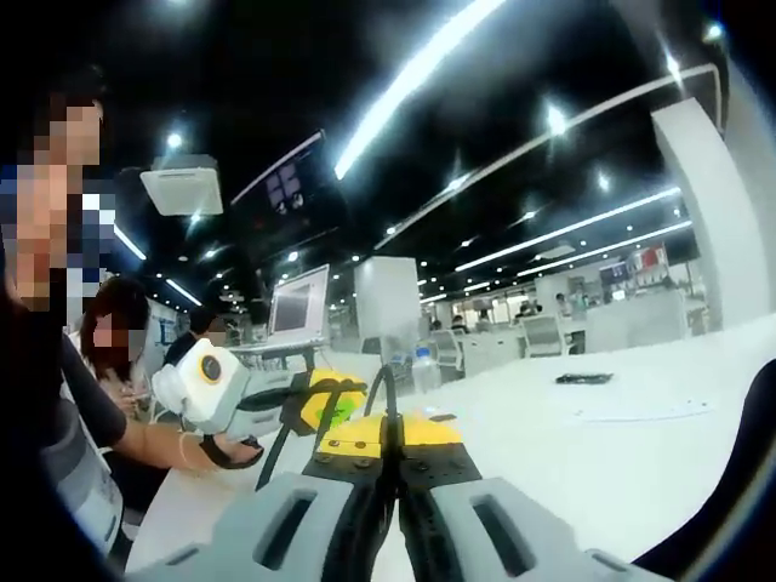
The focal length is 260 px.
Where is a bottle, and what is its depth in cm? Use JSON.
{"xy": [427, 376], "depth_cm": 54.1}
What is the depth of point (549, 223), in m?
4.347
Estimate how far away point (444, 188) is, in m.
3.370
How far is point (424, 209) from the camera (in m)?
3.770
